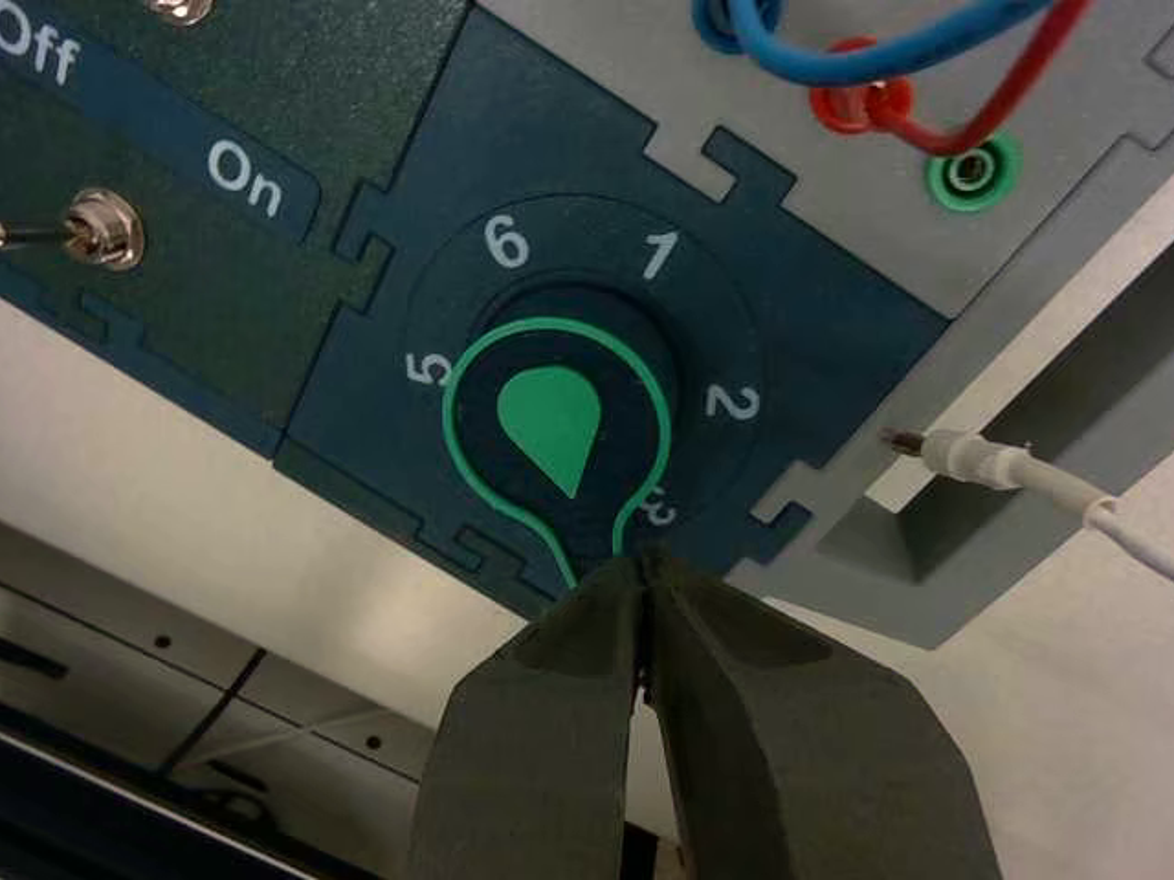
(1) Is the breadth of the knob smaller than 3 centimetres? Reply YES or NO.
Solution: NO
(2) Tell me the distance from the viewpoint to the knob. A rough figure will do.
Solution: Close to 14 centimetres.
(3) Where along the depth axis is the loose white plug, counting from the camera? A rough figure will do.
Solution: About 12 centimetres from the camera.
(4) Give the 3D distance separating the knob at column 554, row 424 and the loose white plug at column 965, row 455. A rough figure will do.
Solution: Around 7 centimetres.
